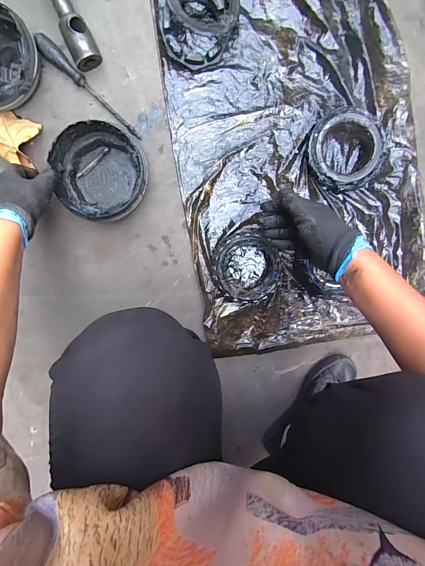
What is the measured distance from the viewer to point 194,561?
172 mm

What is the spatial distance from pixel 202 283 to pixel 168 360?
33.8cm

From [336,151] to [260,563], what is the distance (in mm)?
603

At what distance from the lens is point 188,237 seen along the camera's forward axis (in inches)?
22.04

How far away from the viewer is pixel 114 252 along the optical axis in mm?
564

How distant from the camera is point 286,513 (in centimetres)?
22.2

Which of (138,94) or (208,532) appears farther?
(138,94)

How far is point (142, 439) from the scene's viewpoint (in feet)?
0.71

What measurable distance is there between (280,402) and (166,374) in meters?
0.47

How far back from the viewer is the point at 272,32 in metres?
0.52

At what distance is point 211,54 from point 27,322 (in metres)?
0.60

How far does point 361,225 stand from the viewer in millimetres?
562

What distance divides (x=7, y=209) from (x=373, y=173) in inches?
23.77

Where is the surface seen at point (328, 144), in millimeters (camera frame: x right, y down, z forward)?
(223, -266, 546)

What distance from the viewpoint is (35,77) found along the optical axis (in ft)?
1.56

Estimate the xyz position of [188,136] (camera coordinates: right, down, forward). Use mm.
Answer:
(-45, -277, 537)

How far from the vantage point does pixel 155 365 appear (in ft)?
0.74

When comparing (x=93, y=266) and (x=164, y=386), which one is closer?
(x=164, y=386)

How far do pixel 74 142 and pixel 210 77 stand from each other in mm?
276

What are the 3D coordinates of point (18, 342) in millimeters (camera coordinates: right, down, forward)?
(-376, 115, 551)
